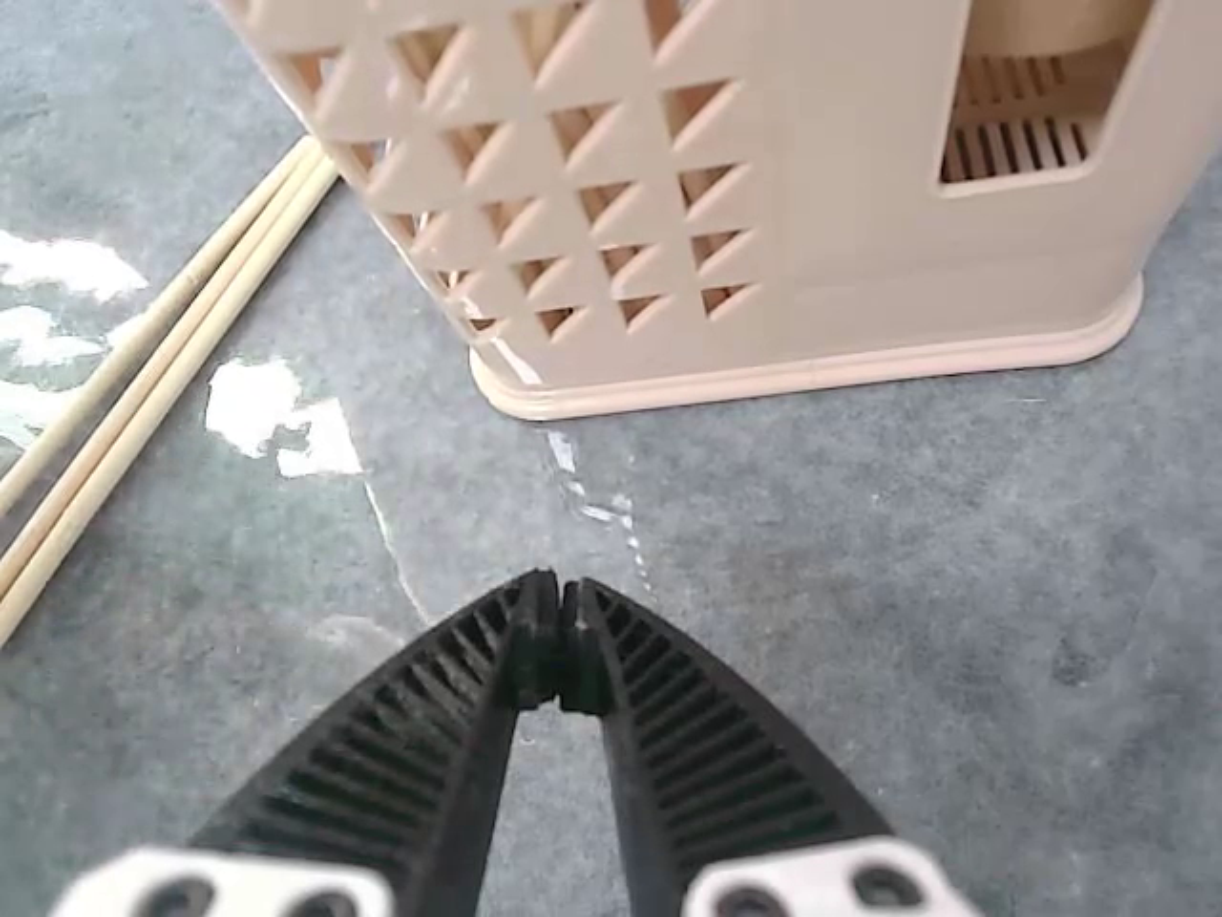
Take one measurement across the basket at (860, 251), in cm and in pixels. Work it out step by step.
Physical size ≈ 13.0 cm
Edges: (371, 210), (1175, 210)
Size in pixels = 1175 - 371 = 804 px
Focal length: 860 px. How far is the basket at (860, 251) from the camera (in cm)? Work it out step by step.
Distance = focal length × physical size / size in pixels = 860 × 13.0 / 804 = 13.9 cm
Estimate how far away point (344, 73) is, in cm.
11.0
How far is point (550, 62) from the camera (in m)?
0.11
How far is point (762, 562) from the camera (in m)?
0.17
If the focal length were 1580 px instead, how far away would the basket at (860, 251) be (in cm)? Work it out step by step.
Distance = focal length × physical size / size in pixels = 1580 × 13.0 / 804 = 25.5 cm
